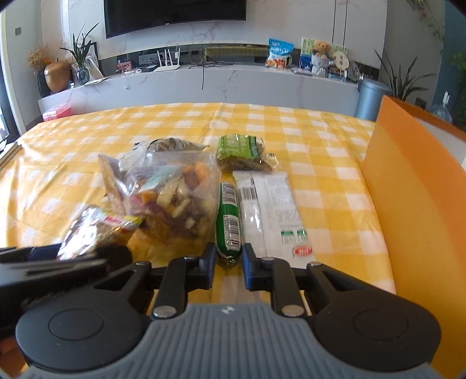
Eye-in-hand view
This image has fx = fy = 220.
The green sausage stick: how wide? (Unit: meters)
About 0.019 m.
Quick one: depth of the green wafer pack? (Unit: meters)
About 0.239 m.
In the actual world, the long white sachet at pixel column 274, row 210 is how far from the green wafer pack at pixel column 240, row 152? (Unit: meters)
About 0.081 m.
